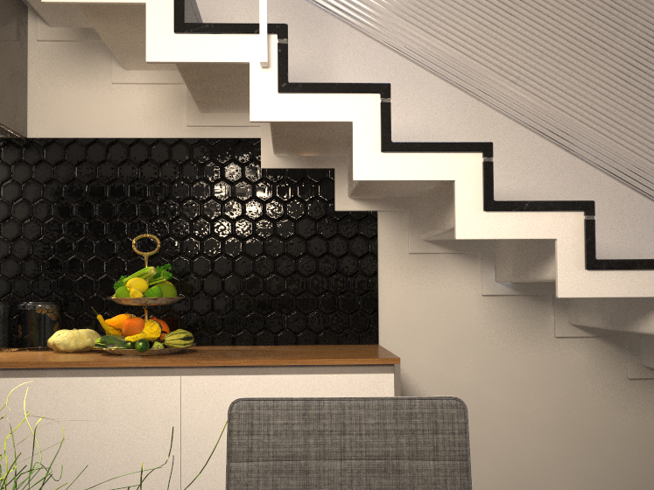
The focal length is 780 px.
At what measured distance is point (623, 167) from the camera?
7.24ft

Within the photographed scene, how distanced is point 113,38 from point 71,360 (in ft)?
3.65

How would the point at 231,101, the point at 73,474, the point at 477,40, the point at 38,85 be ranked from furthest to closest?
1. the point at 38,85
2. the point at 231,101
3. the point at 73,474
4. the point at 477,40

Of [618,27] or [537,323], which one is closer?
[618,27]

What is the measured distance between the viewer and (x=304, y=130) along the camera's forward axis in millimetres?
2608

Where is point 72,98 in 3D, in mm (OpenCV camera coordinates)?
(-1013, -583, 3087)

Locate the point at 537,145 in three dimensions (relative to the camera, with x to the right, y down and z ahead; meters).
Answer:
(0.86, -0.40, 3.17)

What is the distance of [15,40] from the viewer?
9.65 ft

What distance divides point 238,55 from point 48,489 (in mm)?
1458

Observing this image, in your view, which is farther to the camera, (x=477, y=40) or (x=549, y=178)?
(x=549, y=178)

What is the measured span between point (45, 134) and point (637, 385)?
8.46 ft

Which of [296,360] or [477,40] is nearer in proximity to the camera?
[477,40]

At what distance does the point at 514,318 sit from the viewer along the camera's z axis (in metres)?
3.13

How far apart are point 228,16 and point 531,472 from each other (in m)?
2.20

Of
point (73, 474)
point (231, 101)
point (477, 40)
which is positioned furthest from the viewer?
point (231, 101)

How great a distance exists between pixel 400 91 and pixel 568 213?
112cm

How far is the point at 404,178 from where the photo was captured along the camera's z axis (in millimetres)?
2227

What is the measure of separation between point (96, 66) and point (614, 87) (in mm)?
1963

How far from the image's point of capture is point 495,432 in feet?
10.2

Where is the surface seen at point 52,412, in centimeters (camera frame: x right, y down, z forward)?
(-86, 53, 242)

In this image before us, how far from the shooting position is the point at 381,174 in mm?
2226

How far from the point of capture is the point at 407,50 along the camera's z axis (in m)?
2.19

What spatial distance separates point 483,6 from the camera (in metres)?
2.21
